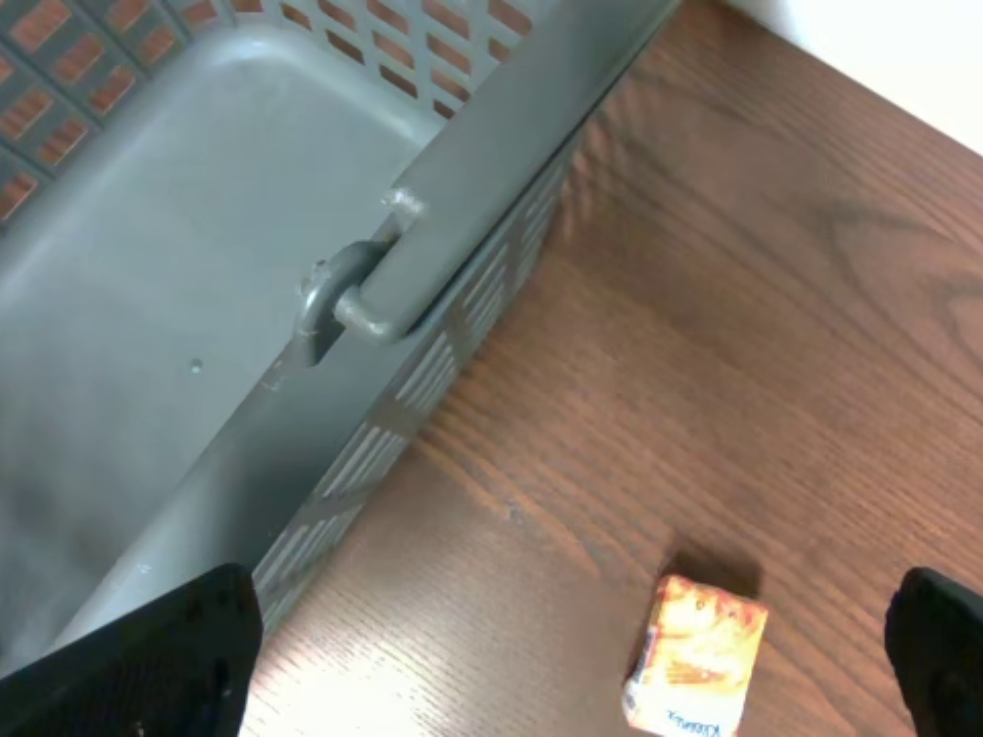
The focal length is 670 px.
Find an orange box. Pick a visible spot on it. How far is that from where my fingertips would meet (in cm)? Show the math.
Where the fingertips would meet: at (563, 605), depth ≈ 9.5 cm
Orange box: at (689, 684), depth ≈ 32.2 cm
Forward = object depth - fingertip depth = 32.2 - 9.5 = 22.7 cm
Right of the fingertips ≈ 5.9 cm
Down from the fingertips ≈ 11.9 cm
Total distance = sqrt(forward^2 + right^2 + down^2) = sqrt(22.7^2 + 5.9^2 + 11.9^2) = 26.3 cm
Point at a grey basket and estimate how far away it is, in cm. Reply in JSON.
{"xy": [179, 385], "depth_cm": 35.9}
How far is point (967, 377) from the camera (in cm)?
39.5
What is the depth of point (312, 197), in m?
0.39
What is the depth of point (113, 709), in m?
0.07
